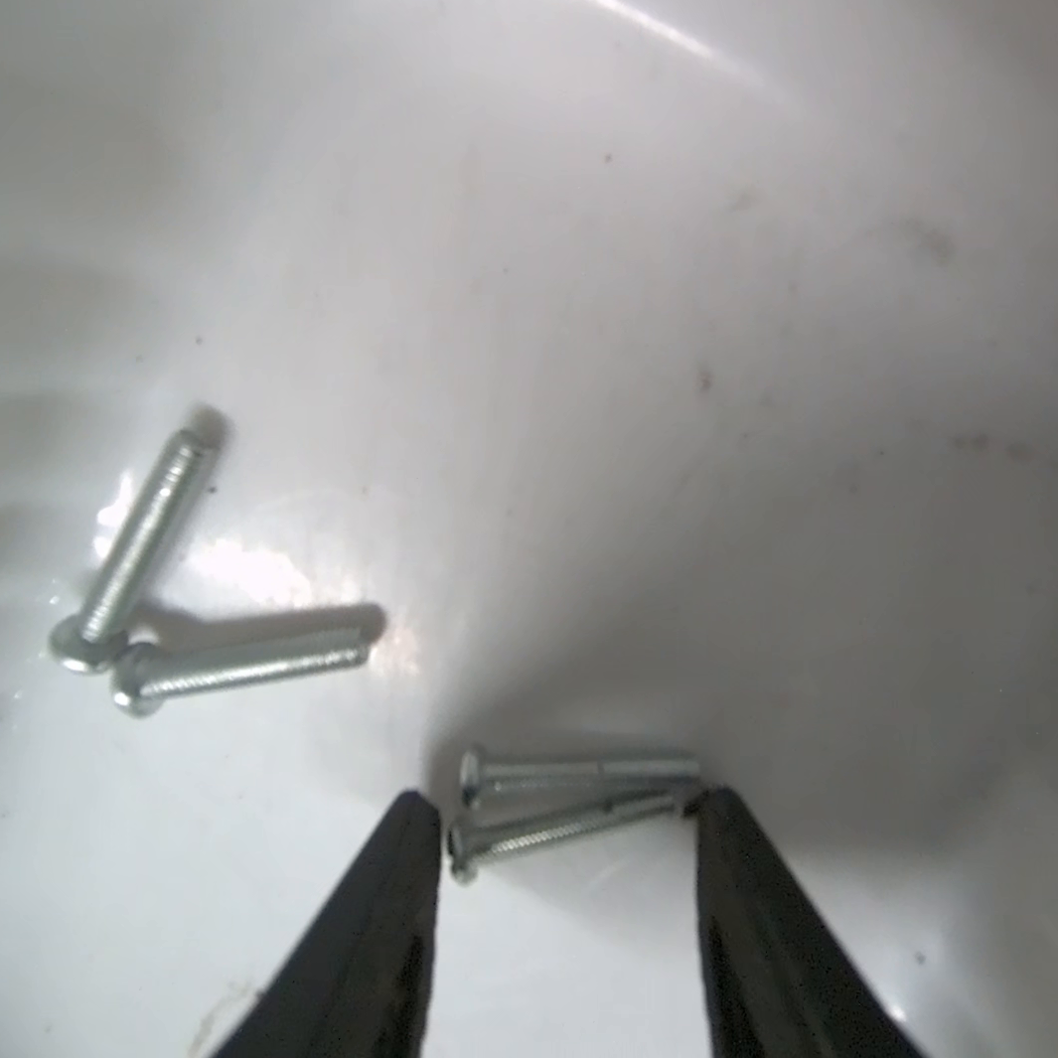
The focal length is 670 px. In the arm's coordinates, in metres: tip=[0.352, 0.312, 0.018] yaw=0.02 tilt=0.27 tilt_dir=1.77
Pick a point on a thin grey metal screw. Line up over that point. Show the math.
Thin grey metal screw: pixel (90, 638)
Where the gripper would land: (533, 826)
Error right in the image ≈ -0.063 m
Error up in the image ≈ 0.025 m
Image right, in the arm's axes = (cos(yaw), sin(yaw)) = (cos(0.02), sin(0.02)) = (1.000, 0.020)
Image up, in the arm's axes = (-sin(yaw), cos(yaw)) = (-0.020, 1.000)
Move = error right · image right + error up · image up = -0.063 · (1.000, 0.020) + 0.025 · (-0.020, 1.000) = (-0.064, 0.024) m
Goal = tip + move = (0.352, 0.312) + (-0.064, 0.024) = (0.288, 0.336) m
Length of the move = √((-0.064)² + 0.024²) = 0.068 m
Lined up to begin with (within 0.02 m)? 0.068 ≥ 0.02, so no
